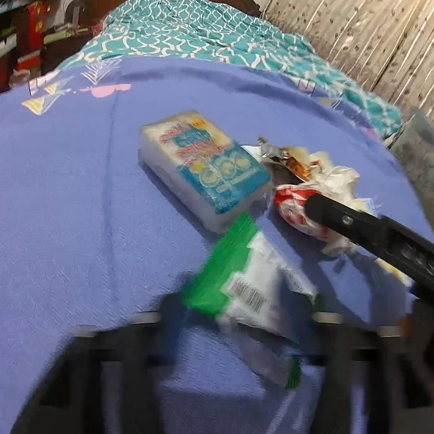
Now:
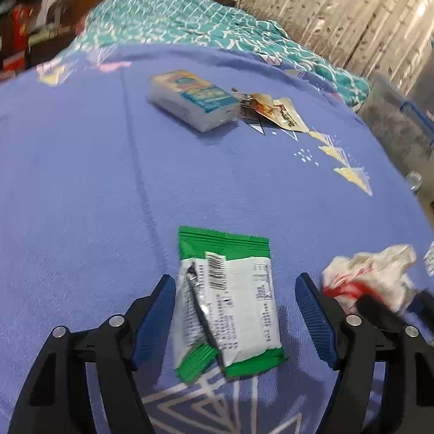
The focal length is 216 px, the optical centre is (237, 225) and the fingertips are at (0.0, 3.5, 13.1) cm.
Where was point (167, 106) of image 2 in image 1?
[163, 178]
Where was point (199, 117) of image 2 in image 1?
[208, 216]
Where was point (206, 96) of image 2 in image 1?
[220, 176]
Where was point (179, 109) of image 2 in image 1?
[180, 193]
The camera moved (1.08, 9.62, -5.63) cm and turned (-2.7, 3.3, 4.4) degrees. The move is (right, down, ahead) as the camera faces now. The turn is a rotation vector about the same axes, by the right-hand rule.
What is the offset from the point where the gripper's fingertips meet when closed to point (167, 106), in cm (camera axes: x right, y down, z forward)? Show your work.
Same point in image 1: (163, 178)
Lens distortion: too large to triangulate
Depth by eye ≈ 20.5 cm
Right of the camera ≈ -7.9 cm
Down from the camera ≈ -13.4 cm
From the fingertips = (right, down, depth) − fingertips = (-7.9, -13.4, 20.5) − (0.0, 3.5, 13.1) = (-7.9, -16.9, 7.4) cm
Is that point where the fingertips would close? no
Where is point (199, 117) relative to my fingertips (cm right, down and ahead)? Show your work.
Same point in image 1: (208, 216)
Lens distortion: too large to triangulate
Depth by eye ≈ 19.5 cm
Right of the camera ≈ -3.8 cm
Down from the camera ≈ -10.9 cm
From the fingertips = (right, down, depth) − fingertips = (-3.8, -10.9, 19.5) − (0.0, 3.5, 13.1) = (-3.8, -14.4, 6.4) cm
Is that point where the fingertips would close? no
